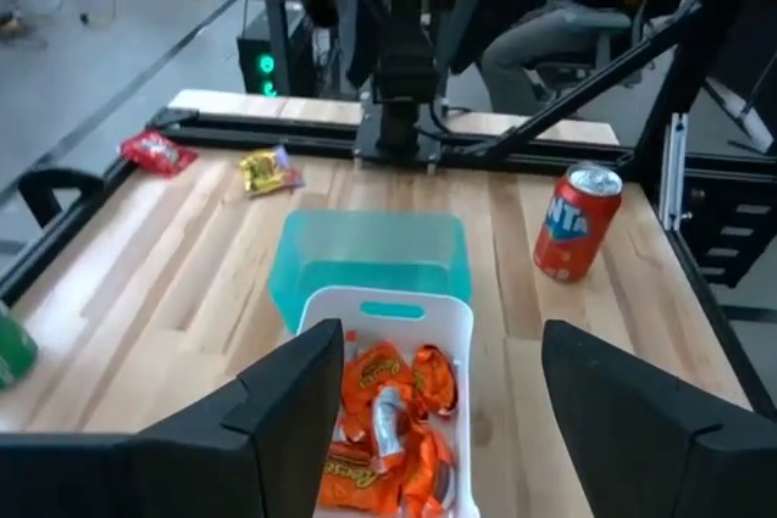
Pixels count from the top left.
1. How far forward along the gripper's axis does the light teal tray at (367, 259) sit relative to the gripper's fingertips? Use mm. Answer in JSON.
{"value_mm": 412}
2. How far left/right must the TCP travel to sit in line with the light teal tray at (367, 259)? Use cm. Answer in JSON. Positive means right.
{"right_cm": -5.6}
